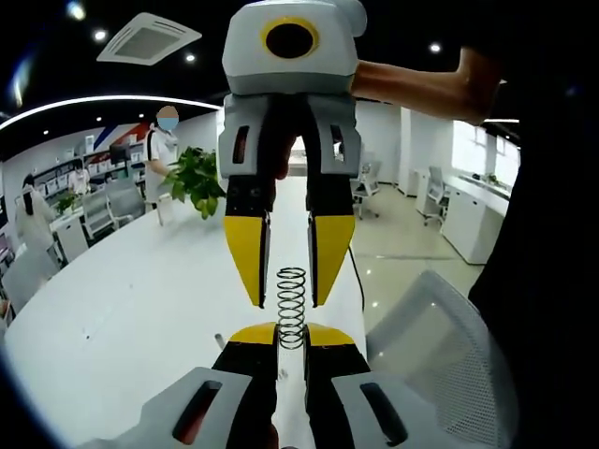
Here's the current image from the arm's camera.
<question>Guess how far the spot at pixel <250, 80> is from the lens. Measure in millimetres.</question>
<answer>88 millimetres</answer>
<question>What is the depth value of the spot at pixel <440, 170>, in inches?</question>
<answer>86.9 inches</answer>
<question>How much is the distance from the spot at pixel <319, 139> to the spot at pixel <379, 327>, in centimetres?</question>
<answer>31.6 centimetres</answer>
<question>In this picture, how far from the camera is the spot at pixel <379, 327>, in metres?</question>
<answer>0.291 metres</answer>
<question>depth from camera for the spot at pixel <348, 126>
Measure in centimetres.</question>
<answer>10.2 centimetres</answer>
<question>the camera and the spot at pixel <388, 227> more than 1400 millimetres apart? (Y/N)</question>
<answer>Y</answer>
